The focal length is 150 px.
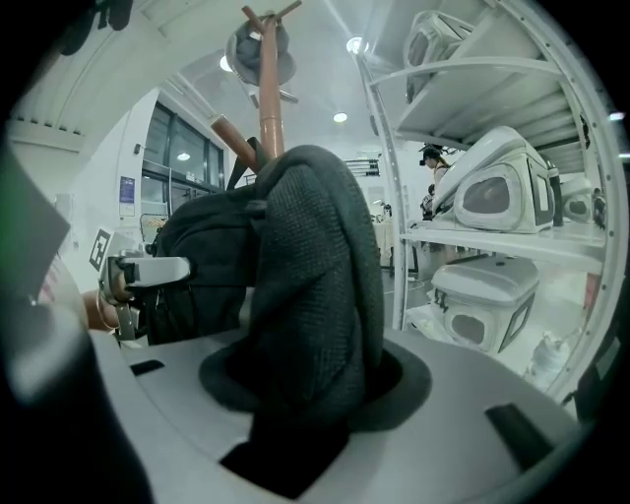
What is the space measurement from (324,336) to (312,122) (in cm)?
575.7

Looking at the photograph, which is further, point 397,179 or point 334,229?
point 397,179

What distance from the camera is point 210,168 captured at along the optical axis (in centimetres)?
400.5

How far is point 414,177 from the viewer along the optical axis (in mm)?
3756

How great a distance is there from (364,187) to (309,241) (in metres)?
6.261

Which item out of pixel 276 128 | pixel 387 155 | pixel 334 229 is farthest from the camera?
pixel 387 155

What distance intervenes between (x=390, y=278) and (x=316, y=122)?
5.117 meters

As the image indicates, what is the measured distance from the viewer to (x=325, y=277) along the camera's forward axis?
0.065 m

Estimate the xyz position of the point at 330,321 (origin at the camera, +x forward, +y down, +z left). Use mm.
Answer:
(63, 33, -7)

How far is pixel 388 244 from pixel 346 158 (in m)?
5.100

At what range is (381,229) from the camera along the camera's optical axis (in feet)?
5.659

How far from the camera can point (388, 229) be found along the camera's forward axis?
5.377ft

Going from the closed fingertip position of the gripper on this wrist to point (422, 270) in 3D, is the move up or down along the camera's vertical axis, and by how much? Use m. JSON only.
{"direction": "down", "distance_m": 0.259}

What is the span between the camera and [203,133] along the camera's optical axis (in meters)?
3.268

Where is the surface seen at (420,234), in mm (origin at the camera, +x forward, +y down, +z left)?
(416, -46, -341)

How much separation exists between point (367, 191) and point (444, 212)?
227.73 inches

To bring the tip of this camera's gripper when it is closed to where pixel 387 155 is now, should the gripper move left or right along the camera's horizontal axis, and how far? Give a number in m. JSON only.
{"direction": "right", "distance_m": 0.284}

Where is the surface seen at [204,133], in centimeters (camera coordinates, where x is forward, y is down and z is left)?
(328.3, -359.4, 341.2)

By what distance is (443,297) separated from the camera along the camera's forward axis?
0.437 metres

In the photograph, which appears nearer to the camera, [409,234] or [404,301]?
[409,234]

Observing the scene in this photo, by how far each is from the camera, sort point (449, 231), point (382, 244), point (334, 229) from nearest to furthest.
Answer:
point (334, 229)
point (449, 231)
point (382, 244)

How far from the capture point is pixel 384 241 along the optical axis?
1.677m

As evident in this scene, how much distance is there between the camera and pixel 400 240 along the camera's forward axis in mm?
515

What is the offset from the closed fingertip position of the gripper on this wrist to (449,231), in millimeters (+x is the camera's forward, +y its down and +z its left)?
(207, -99, -365)

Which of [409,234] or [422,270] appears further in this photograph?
[422,270]

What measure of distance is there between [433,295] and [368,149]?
636.4 cm

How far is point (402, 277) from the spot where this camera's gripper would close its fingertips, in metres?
0.559
